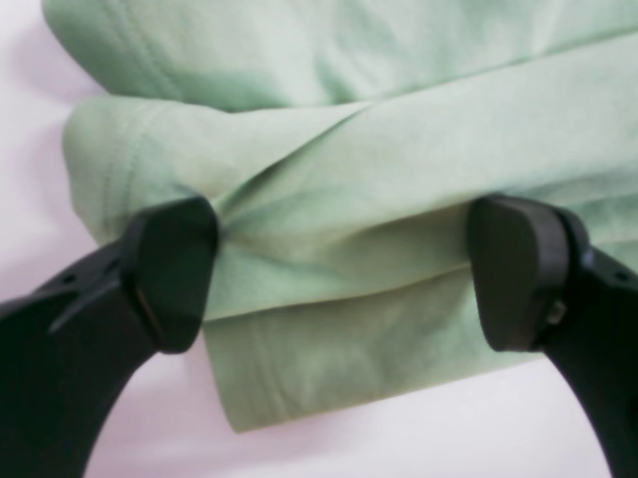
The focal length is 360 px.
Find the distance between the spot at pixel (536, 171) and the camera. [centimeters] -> Somewhere near 8.8 centimetres.
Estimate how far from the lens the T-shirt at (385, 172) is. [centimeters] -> 9.3 centimetres, roughly.
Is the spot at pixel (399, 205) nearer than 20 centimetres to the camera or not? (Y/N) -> Y
